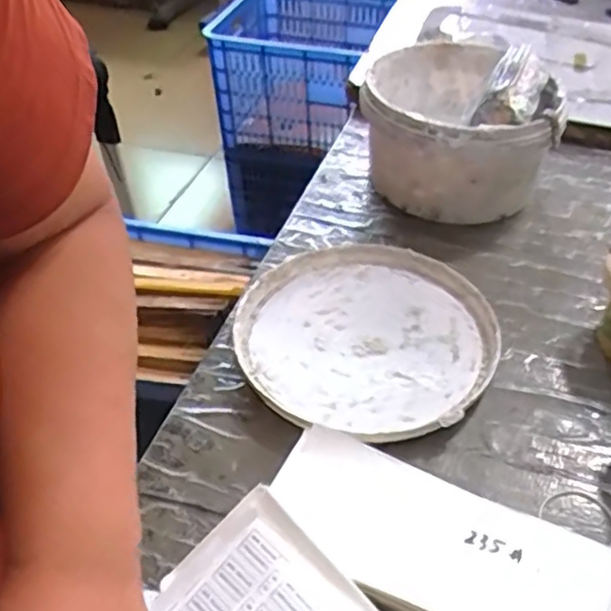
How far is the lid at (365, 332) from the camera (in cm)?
55.6
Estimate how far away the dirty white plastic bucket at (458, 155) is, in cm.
72.5
